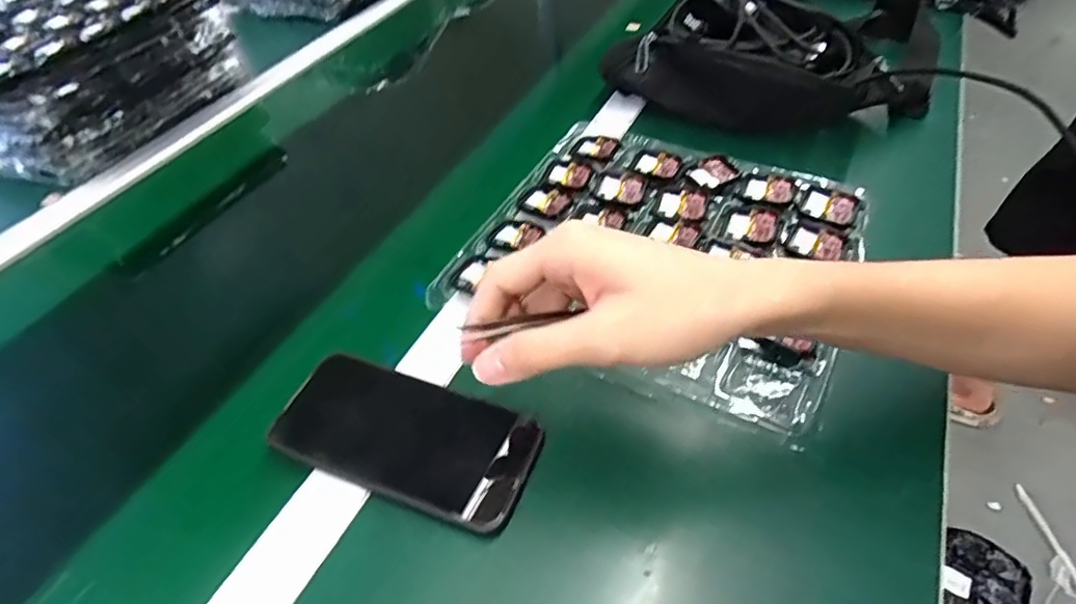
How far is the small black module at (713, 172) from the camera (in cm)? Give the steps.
Edge pixels: (685, 173), (740, 173)
True size: about 4.8 cm
Size in the image = 740 - 685 = 55 px
Focal length: about 610 px
Distance from the camera = focal length * true size / size in the image = 610 * 4.8 / 55 = 53.2 cm
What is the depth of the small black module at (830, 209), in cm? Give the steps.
Edge pixels: (803, 197), (857, 215)
True size: about 4.6 cm
Size in the image = sqrt((857 - 803)^2 + (215 - 197)^2) = 57 px
Distance from the camera = focal length * true size / size in the image = 610 * 4.6 / 57 = 49.2 cm
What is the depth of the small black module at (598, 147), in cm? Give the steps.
Edge pixels: (576, 143), (616, 152)
True size: about 3.9 cm
Size in the image = sqrt((616 - 576)^2 + (152 - 143)^2) = 41 px
Distance from the camera = focal length * true size / size in the image = 610 * 3.9 / 41 = 58.0 cm
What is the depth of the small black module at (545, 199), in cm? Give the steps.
Edge pixels: (521, 195), (570, 207)
True size: about 4.3 cm
Size in the image = sqrt((570 - 521)^2 + (207 - 195)^2) = 50 px
Distance from the camera = focal length * true size / size in the image = 610 * 4.3 / 50 = 52.5 cm
